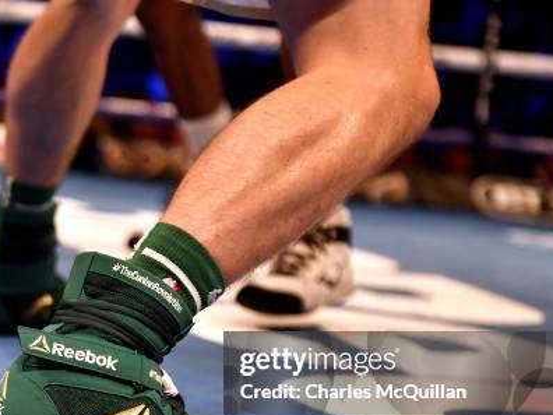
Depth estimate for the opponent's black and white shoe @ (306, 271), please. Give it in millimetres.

It's about 2869 millimetres away.

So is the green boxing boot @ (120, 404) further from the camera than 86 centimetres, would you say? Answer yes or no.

yes

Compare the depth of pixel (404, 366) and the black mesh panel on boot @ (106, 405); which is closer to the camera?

That would be the black mesh panel on boot @ (106, 405).

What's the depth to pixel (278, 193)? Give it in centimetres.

Roughly 177.6 centimetres.

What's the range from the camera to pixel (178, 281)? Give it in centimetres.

The camera is 175.4 centimetres from pixel (178, 281).

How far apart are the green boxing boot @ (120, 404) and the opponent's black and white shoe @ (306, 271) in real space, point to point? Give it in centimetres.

Around 116.3 centimetres.

